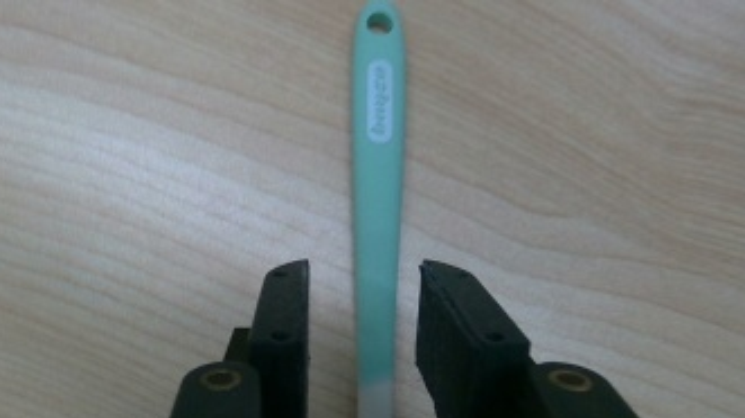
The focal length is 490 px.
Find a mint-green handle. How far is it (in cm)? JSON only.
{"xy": [379, 34], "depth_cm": 13.9}
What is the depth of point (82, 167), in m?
0.14
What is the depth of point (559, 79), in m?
0.15
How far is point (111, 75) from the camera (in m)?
0.14
